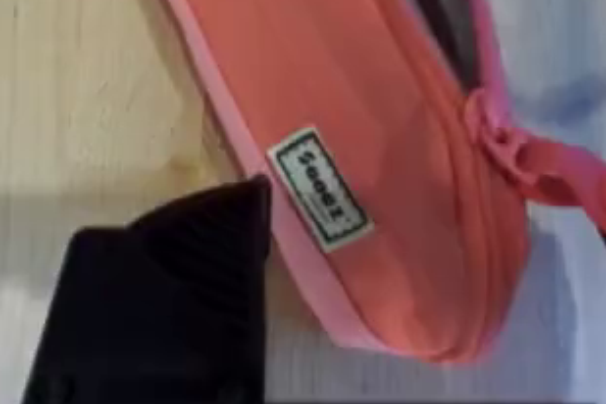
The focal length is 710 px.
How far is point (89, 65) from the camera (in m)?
0.252
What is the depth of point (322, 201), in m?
0.209
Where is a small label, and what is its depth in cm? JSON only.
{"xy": [340, 222], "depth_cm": 20.9}
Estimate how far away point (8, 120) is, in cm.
24.2
